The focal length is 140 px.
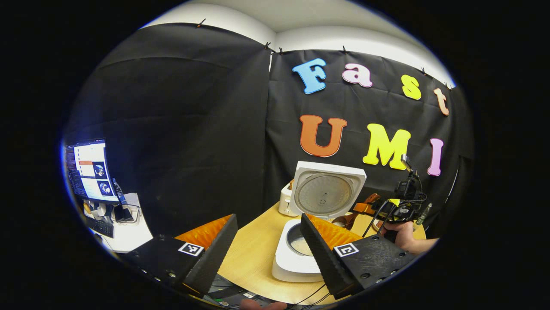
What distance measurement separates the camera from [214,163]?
0.726 m

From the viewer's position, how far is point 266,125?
993 millimetres

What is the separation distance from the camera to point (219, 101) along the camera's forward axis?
67.3cm

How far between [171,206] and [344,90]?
4.418ft

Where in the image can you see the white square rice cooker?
(296,258)

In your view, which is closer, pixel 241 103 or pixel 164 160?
pixel 164 160

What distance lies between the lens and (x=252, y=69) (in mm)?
776

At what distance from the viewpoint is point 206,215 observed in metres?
0.711

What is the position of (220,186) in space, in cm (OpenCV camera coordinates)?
(-33.2, 19.9, 77.2)

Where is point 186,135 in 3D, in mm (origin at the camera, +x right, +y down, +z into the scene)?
(-445, -125, 579)

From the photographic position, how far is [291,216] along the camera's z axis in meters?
0.639

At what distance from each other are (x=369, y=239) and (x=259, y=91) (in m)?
1.022

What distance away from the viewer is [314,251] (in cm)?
9.1

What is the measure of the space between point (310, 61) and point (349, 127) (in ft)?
2.206

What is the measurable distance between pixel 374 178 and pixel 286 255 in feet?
2.547

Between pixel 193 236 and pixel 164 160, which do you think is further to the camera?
pixel 164 160

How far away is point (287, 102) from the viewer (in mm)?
922

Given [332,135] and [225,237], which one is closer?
[225,237]
